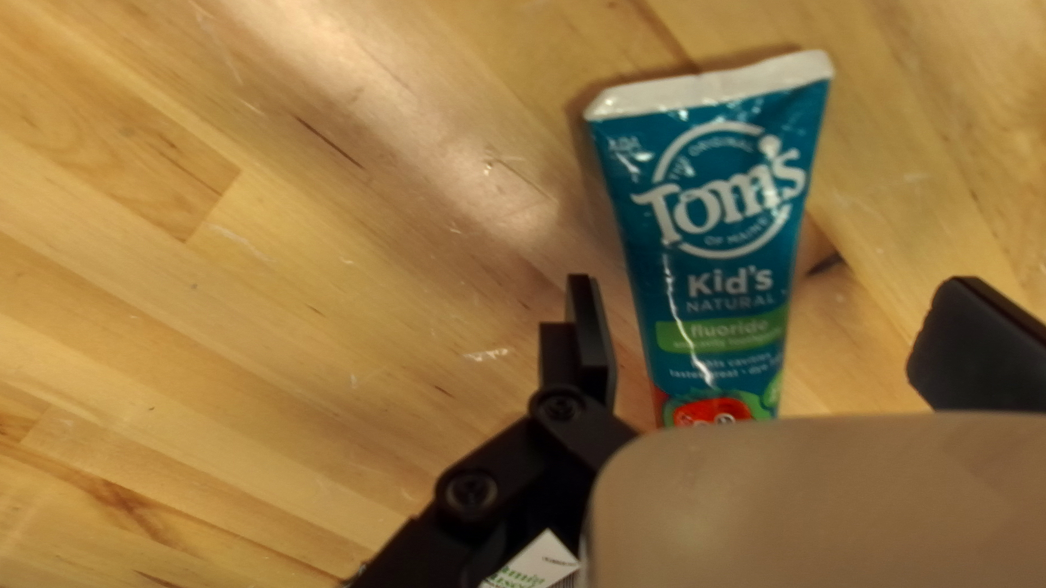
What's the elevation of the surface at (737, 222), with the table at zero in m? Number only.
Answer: 0.022
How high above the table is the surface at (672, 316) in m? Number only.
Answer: 0.024
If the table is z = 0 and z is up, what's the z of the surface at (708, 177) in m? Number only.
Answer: 0.018
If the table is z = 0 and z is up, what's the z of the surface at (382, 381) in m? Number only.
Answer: 0.000
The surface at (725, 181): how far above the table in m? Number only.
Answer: 0.019
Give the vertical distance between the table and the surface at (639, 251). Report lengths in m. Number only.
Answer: 0.019
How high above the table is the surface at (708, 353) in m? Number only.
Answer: 0.028
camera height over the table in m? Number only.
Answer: 0.146
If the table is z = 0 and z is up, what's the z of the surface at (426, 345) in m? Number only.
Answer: 0.000
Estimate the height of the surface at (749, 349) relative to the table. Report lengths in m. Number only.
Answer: 0.029
